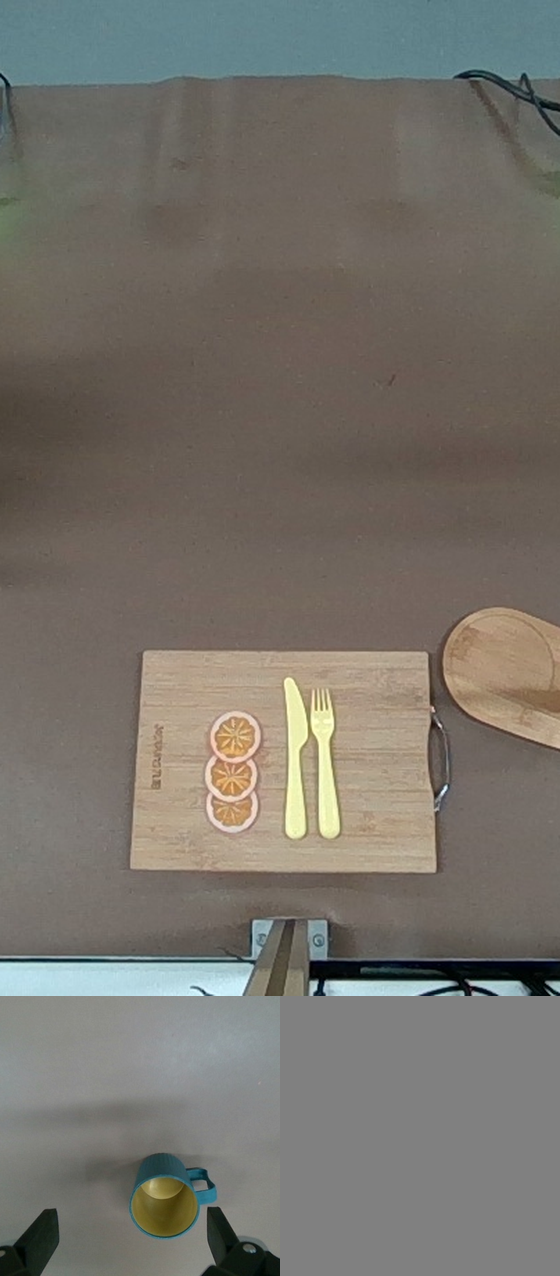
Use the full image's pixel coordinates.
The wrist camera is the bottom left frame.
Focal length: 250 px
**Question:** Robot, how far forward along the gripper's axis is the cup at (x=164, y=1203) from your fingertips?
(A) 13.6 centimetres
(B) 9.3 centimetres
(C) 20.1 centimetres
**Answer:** C

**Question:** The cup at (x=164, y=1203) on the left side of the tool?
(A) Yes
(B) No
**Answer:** B

